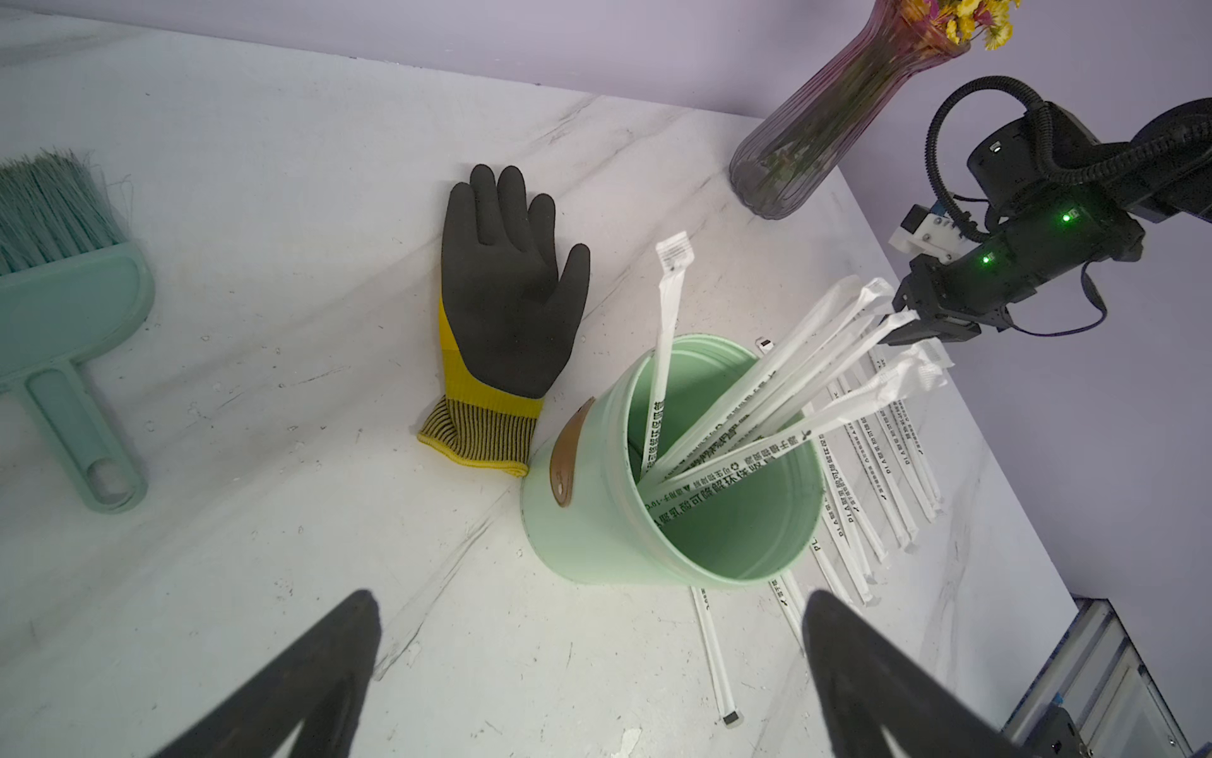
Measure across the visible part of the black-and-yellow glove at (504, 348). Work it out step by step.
True size ≈ 22.5 cm
Edges: (490, 468), (524, 185)
Size in the image = √((524 − 490)² + (468 − 185)²) = 285 px
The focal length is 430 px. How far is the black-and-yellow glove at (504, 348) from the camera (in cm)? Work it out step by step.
Distance from the camera = focal length × true size / size in the image = 430 × 22.5 / 285 = 33.9 cm
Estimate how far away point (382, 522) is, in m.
0.257
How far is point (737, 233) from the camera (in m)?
0.504
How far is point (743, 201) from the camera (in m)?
0.526
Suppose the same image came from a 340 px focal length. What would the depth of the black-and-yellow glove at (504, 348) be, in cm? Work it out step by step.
Distance from the camera = focal length × true size / size in the image = 340 × 22.5 / 285 = 26.8 cm
